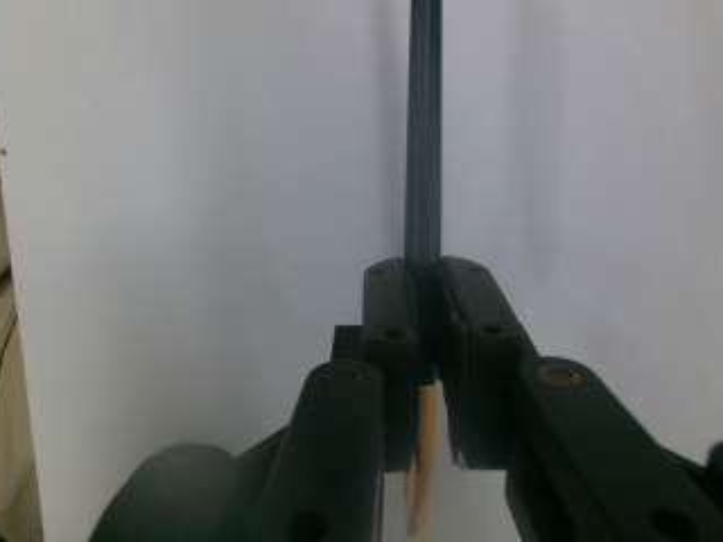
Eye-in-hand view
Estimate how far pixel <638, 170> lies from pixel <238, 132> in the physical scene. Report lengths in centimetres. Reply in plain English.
Around 12 cm, point to point.

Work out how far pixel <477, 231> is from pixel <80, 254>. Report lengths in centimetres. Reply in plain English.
Estimated: 13 cm.

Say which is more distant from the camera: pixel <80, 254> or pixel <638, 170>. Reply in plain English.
Pixel <80, 254> is further away.

